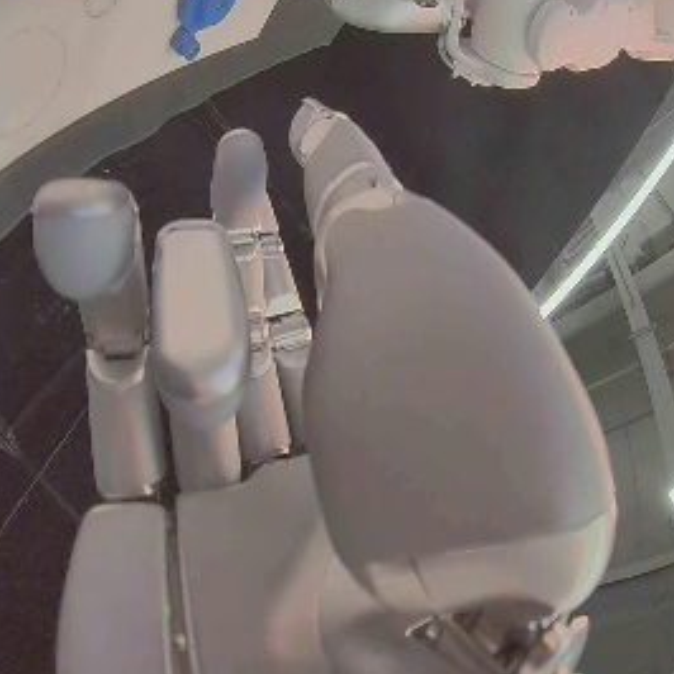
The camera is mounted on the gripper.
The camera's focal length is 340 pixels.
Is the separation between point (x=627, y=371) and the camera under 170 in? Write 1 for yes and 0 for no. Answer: 1
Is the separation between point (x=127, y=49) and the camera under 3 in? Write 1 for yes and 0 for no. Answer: 0
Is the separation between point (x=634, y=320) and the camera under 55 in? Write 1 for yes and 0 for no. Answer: 0
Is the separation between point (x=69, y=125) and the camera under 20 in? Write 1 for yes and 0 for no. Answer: 1
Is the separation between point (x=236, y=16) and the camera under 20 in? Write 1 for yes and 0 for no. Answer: 1
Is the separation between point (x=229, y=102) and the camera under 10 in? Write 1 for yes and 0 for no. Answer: 0
